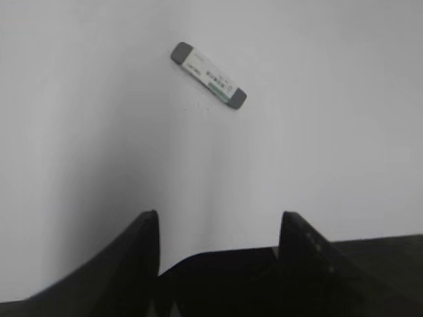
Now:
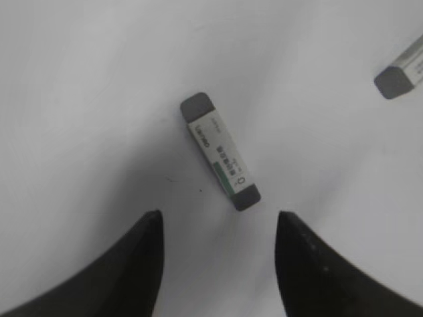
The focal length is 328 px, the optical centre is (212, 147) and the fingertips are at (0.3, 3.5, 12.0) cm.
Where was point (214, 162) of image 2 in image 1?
[208, 82]
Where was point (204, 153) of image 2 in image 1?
[199, 80]
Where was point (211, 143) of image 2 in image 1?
[201, 71]
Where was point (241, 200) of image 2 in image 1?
[236, 101]
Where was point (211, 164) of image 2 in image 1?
[206, 85]
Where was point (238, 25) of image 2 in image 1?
out of view
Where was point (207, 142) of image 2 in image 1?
[199, 71]
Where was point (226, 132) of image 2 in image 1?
[207, 59]
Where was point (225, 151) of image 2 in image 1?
[212, 73]
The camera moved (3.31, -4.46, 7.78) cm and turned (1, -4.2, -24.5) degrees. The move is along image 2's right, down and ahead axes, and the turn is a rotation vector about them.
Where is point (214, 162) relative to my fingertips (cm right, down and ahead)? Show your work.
In image 1: (208, 82)
Lens distortion: small
With the camera's turn undone = (208, 82) rotated by (-1, 4.2, 24.5) degrees = (258, 97)
Parallax in y = 97 - 162 = -65 px
Pixels from centre = 97 - 147 = -50 px
Depth = (focal length · move down - pixels from centre · move ahead) / parallax = (328 · (-4.46) - (-50) · 7.78) / (-65) = (-1462.88 - (-389)) / (-65) = -1073.88 / (-65) = 16.5 cm
Right of the camera = (x - centre x) · depth / focal length = (214 - 212) · 16.5 / 328 = 0.1 cm
Down from the camera = (y - centre y) · depth / focal length = (162 - 147) · 16.5 / 328 = 0.8 cm
Offset = (right, down, depth) - fingertips = (0.1, 0.8, 16.5) - (0.3, 3.5, 12.0) = (-0.2, -2.7, 4.5) cm
If I closed now, would that point be between the fingertips? no
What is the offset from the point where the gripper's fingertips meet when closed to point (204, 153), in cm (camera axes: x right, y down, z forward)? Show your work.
In image 1: (199, 80)
Lens distortion: small
With the camera's turn undone = (199, 80) rotated by (-1, 4.2, 24.5) degrees = (250, 91)
Parallax in y = 91 - 153 = -62 px
Pixels from centre = 91 - 147 = -56 px
Depth = (focal length · move down - pixels from centre · move ahead) / parallax = (328 · (-4.46) - (-56) · 7.78) / (-62) = (-1462.88 - (-435.68)) / (-62) = -1027.2 / (-62) = 16.6 cm
Right of the camera = (x - centre x) · depth / focal length = (204 - 212) · 16.6 / 328 = -0.4 cm
Down from the camera = (y - centre y) · depth / focal length = (153 - 147) · 16.6 / 328 = 0.3 cm
Offset = (right, down, depth) - fingertips = (-0.4, 0.3, 16.6) - (0.3, 3.5, 12.0) = (-0.7, -3.2, 4.6) cm
If I closed now, would that point be between the fingertips? no
